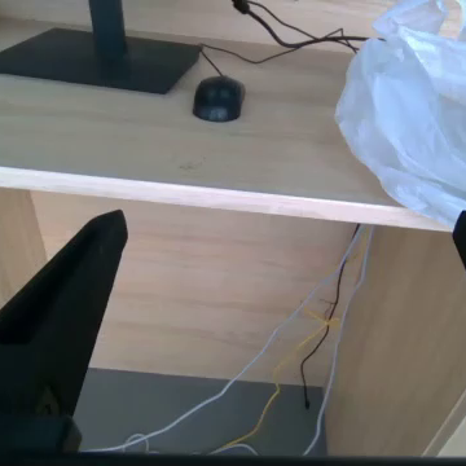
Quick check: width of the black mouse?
47 millimetres
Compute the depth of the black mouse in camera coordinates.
412 millimetres
